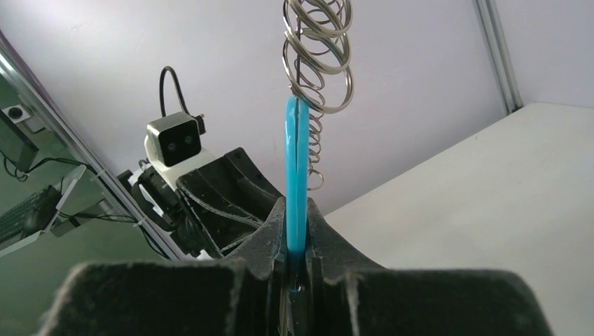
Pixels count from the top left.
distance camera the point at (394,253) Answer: The distance between the camera and the point at (394,253) comes out to 54.3 cm.
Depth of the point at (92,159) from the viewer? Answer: The camera sees the point at (92,159) at a depth of 71.7 cm.
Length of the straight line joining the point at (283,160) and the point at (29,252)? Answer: The vector from the point at (283,160) to the point at (29,252) has a length of 75.8 cm.
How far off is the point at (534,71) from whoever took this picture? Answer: The distance between the lens and the point at (534,71) is 69.8 cm.
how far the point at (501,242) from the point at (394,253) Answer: The straight-line distance between the point at (501,242) and the point at (394,253) is 16.7 cm.
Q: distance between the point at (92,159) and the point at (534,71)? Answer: Between the point at (92,159) and the point at (534,71), the distance is 106.9 cm.
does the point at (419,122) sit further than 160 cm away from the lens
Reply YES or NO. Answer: NO
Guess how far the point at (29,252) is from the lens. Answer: From where the picture was taken, the point at (29,252) is about 83.2 cm away.
